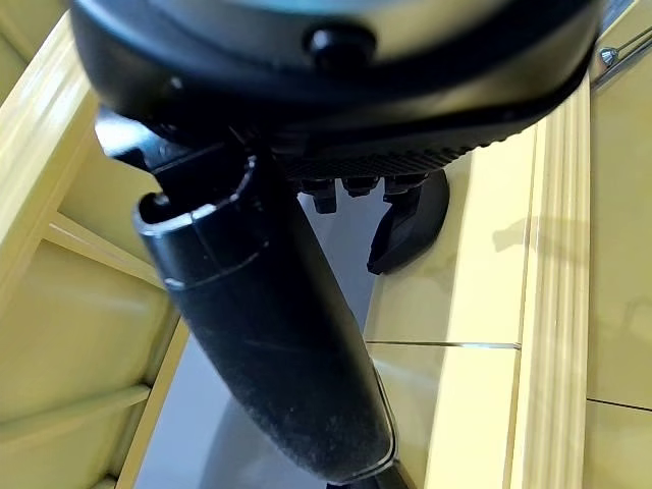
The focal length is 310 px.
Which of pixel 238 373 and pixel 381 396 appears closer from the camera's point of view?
pixel 238 373

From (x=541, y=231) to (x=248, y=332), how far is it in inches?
11.00

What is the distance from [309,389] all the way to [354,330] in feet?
0.054

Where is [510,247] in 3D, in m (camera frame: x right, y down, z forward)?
(0.168, -0.007, 0.278)

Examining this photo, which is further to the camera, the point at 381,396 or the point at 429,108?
the point at 381,396

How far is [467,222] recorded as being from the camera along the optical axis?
368 millimetres

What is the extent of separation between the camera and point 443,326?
34.5 centimetres

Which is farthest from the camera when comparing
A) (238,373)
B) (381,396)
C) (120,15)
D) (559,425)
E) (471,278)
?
(471,278)

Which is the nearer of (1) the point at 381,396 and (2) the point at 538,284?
(1) the point at 381,396

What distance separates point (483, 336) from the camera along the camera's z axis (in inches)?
10.87

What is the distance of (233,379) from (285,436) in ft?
0.063

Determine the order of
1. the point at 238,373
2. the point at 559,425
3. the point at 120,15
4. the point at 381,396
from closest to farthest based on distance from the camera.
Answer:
the point at 120,15 → the point at 238,373 → the point at 381,396 → the point at 559,425

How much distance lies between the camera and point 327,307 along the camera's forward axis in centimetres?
6.3

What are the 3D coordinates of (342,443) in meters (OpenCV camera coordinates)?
(0.004, 0.044, 0.071)

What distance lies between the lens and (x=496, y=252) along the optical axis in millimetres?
295

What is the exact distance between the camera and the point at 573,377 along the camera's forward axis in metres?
0.224

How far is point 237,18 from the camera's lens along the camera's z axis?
1.58 inches

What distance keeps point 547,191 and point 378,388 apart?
0.275 m

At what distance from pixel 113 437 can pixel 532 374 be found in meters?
0.541

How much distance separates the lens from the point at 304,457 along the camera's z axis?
0.072 meters

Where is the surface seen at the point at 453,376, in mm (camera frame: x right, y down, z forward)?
(125, 118, 299)

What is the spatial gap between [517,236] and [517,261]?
24mm

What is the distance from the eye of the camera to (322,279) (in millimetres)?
63
